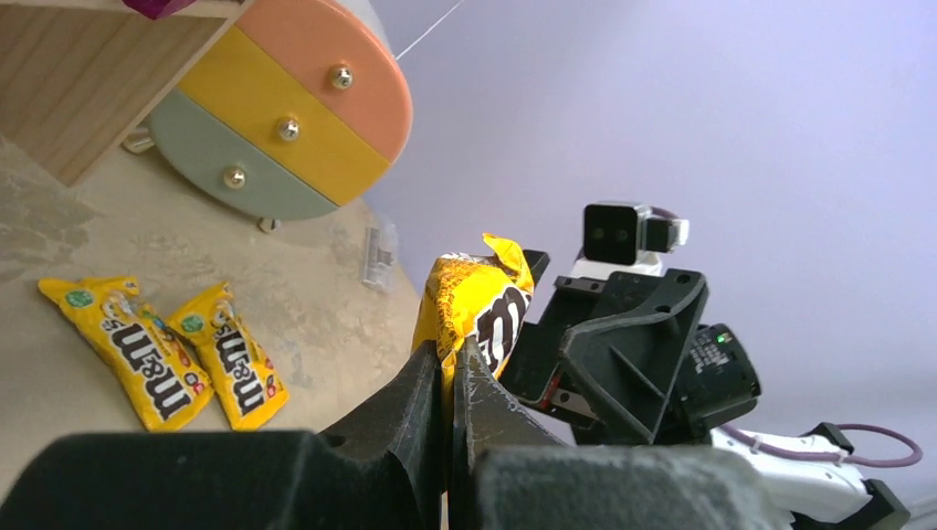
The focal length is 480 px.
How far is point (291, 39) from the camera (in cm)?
40.8
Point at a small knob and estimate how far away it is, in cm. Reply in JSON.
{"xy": [235, 177], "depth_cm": 46.9}
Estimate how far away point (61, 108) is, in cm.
35.2
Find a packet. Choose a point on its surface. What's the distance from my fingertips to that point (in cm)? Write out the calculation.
Where the fingertips would meet: at (450, 349), depth ≈ 14.8 cm
Packet: at (167, 385), depth ≈ 33.7 cm
Forward = object depth - fingertip depth = 33.7 - 14.8 = 18.9 cm
Right of the fingertips ≈ -21.3 cm
Down from the fingertips ≈ 5.9 cm
Straight-line distance = √(forward² + right² + down²) = √(18.9² + (-21.3)² + 5.9²) = 29.1 cm
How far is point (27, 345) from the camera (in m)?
0.295
